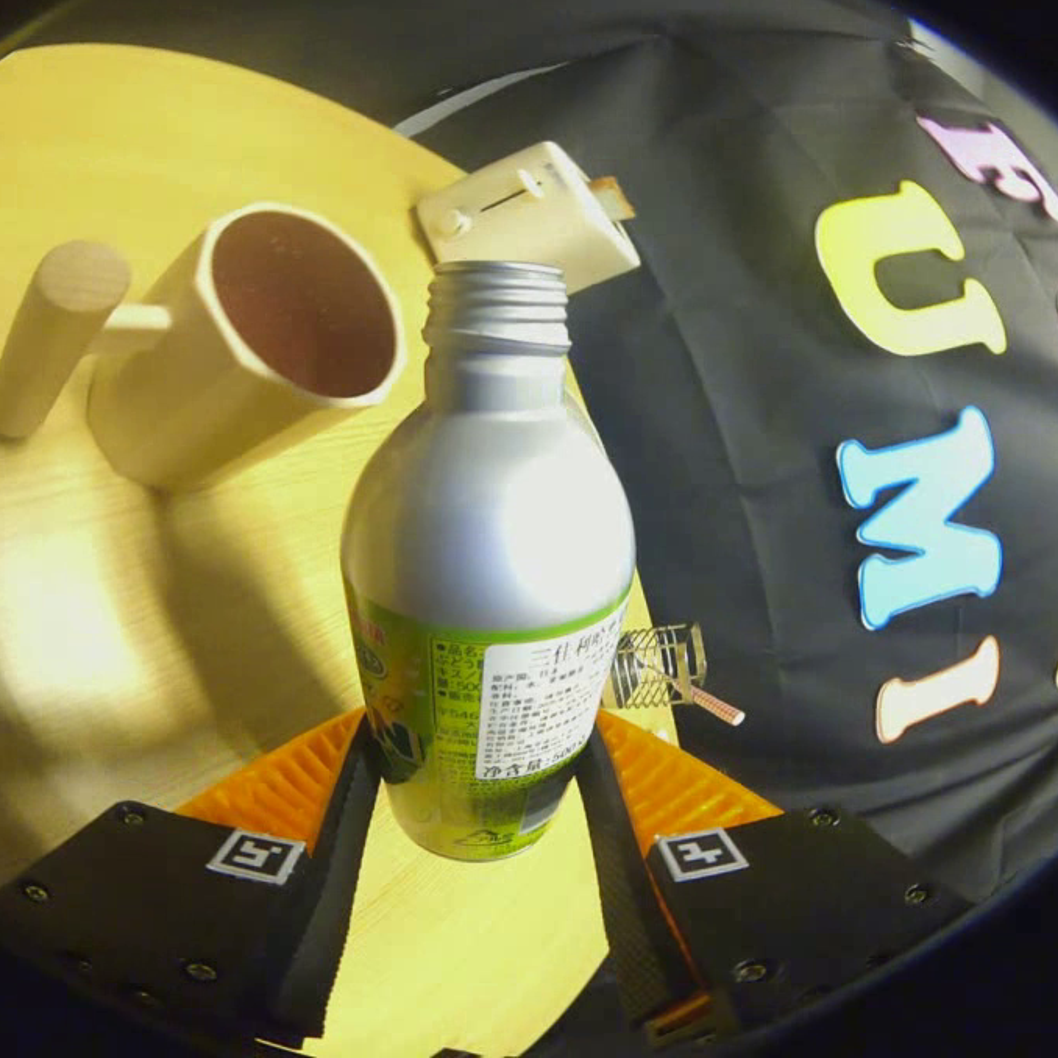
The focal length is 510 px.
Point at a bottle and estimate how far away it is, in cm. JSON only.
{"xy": [486, 559], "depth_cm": 8.1}
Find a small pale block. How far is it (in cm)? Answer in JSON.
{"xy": [529, 213], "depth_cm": 37.2}
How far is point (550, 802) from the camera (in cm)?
12.3
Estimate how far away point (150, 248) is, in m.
0.22
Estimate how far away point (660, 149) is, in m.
0.58
